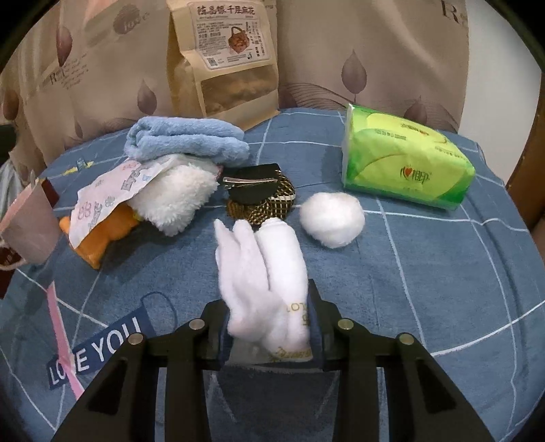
(1) Which of the tissue pack or the dark checked pouch does not have the other one to its left, from the camera's view? Return JSON.
Solution: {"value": "the dark checked pouch"}
(2) Scanning sideways across the image, starting from which edge, right or left, would the tissue pack turn up sooner? Return JSON.
Solution: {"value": "right"}
